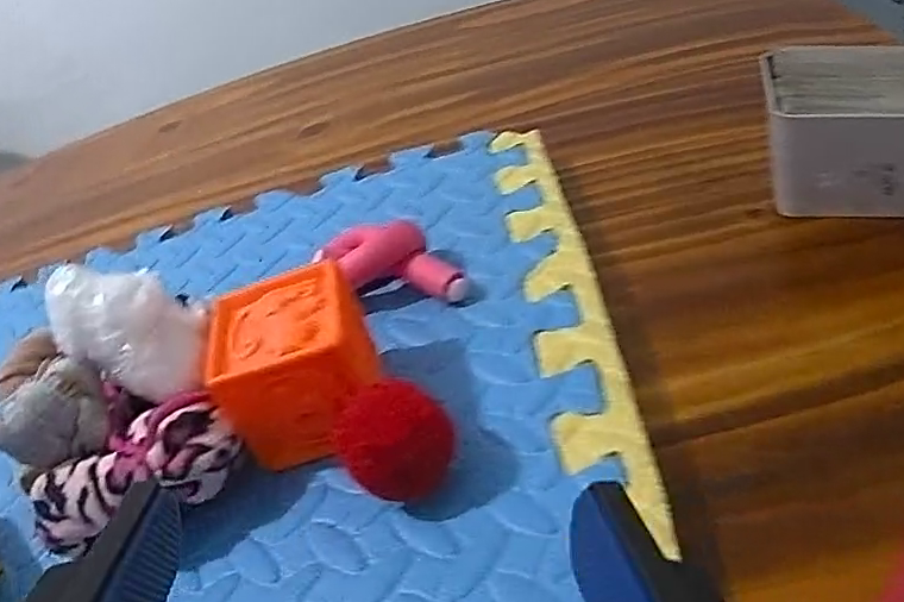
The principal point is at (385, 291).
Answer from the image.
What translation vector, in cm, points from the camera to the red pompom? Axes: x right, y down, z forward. (0.6, 4.0, 23.1)
